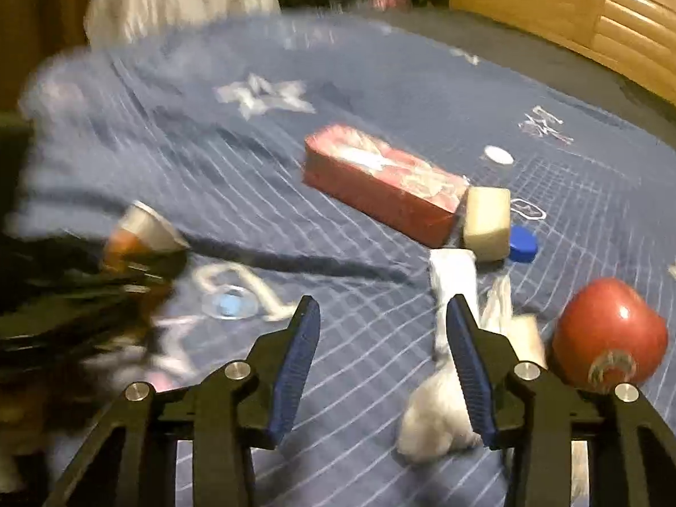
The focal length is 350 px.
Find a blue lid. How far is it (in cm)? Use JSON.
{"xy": [523, 243], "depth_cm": 27.3}
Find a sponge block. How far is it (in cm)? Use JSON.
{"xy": [485, 233], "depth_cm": 24.0}
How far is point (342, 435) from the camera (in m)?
0.15
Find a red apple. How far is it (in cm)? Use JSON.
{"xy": [609, 338], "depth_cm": 15.4}
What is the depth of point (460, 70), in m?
0.71
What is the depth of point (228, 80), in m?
0.48
